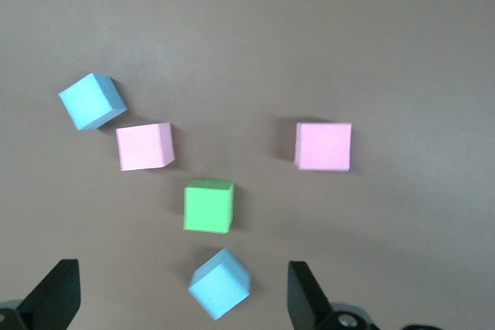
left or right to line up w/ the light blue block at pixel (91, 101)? left
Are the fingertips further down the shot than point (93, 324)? no
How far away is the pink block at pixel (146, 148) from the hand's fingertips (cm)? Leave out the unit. 34.0
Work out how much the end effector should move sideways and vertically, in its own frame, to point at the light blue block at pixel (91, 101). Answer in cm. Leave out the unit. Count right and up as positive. (-15.1, 9.7)
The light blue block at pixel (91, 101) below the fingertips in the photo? no
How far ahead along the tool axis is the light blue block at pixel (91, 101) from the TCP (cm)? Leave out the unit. 34.3
